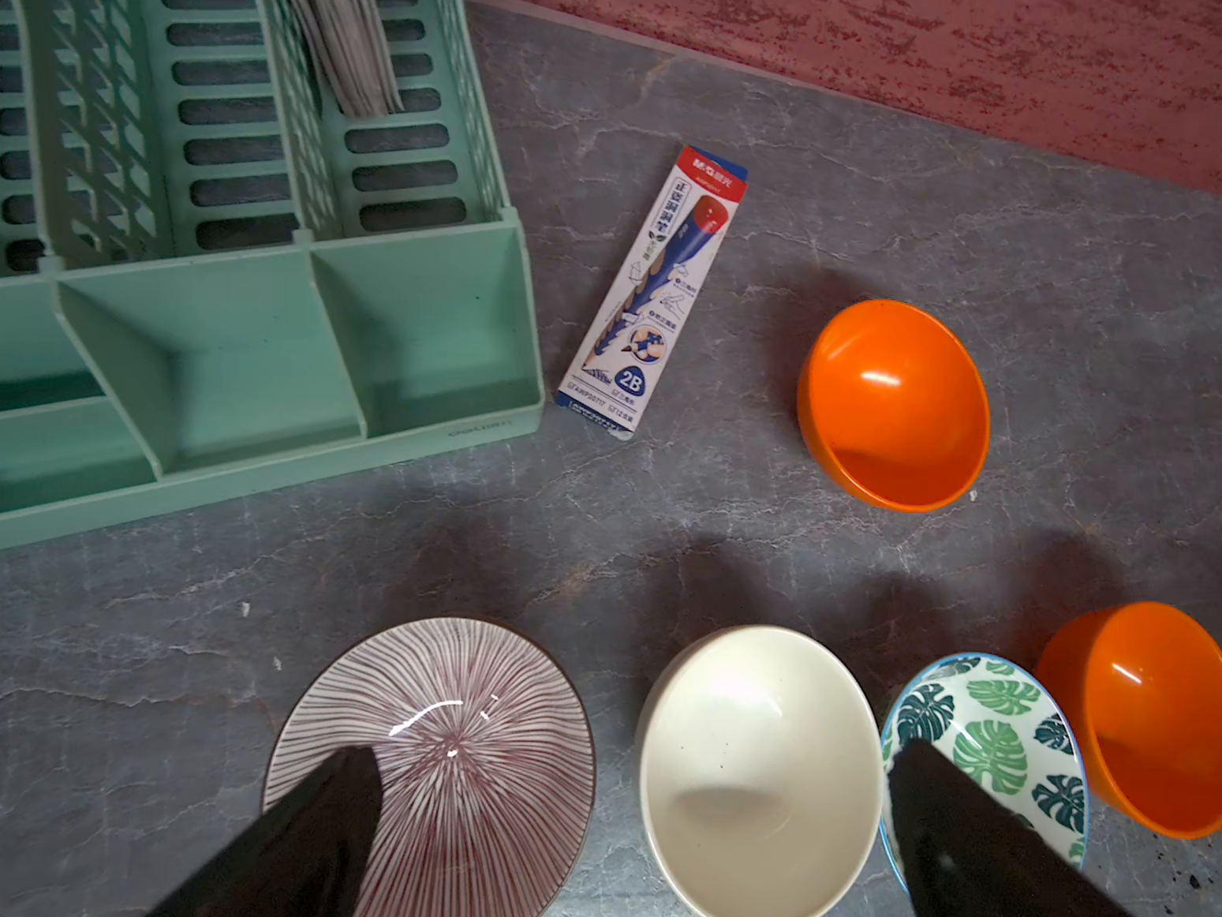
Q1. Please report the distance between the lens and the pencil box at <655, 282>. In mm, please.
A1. roughly 316 mm

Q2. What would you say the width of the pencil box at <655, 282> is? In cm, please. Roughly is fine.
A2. roughly 5 cm

